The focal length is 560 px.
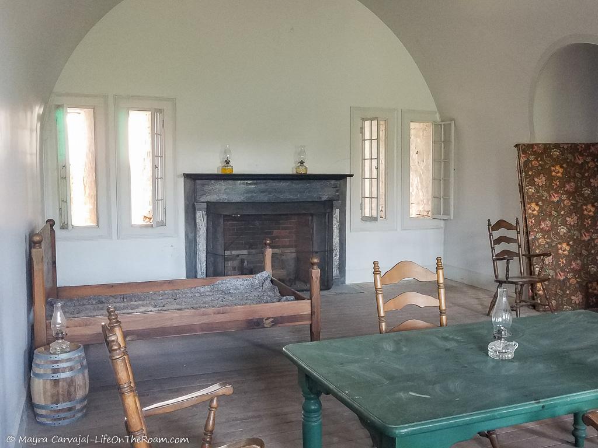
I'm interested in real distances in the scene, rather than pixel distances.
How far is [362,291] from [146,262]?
9.19 ft

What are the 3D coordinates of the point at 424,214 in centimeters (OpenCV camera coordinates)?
(194, -15, 861)

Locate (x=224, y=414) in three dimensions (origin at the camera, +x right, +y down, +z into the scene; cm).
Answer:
(-48, 123, 359)

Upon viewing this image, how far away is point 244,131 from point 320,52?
4.98ft

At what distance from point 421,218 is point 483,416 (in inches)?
260

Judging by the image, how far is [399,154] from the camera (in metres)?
8.04

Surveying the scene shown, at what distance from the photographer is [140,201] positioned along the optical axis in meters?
7.08

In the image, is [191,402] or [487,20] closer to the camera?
[191,402]

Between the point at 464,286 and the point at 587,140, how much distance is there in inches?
95.2

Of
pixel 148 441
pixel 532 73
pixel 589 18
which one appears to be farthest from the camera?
pixel 532 73

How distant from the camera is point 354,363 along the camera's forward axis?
2328mm

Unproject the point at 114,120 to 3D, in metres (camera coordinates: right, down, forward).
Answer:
(-2.21, -1.24, 6.67)

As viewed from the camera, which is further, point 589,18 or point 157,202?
point 157,202

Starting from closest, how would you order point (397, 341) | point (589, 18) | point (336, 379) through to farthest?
point (336, 379) → point (397, 341) → point (589, 18)

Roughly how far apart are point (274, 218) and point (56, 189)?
2.71 metres

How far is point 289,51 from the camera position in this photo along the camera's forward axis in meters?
7.34

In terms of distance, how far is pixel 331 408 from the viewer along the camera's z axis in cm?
371

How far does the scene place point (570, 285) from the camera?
6402 millimetres

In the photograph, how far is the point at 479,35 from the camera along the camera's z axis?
661 cm

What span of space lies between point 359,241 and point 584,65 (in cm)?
358

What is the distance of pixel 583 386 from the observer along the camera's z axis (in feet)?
6.70

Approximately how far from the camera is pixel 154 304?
14.8 ft

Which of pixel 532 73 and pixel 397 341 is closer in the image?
pixel 397 341
